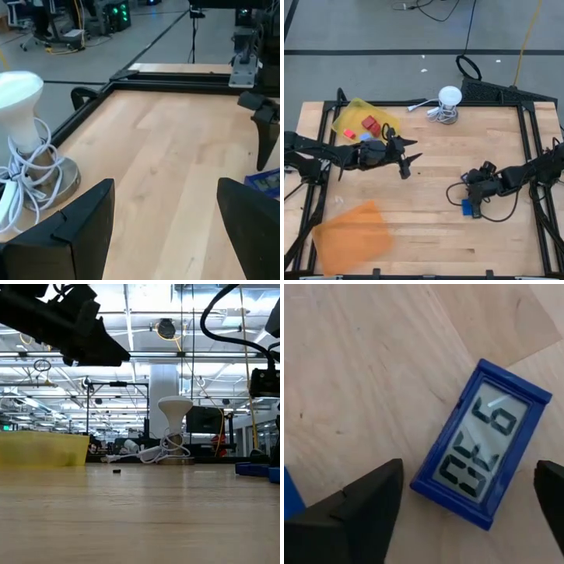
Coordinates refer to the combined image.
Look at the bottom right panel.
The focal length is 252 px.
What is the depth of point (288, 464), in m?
0.11
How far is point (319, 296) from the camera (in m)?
0.13
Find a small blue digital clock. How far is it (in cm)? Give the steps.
Location: (485, 452)
Opposite edges: (448, 508), (519, 377)
Span in pixels = √((519 − 448)² + (508 − 377)²) = 149 px
Real span ≈ 6.1 cm
Distance = focal length × real span ÷ span in pixels = 252 × 6.1 ÷ 149 = 10.3 cm
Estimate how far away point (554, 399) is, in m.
0.12
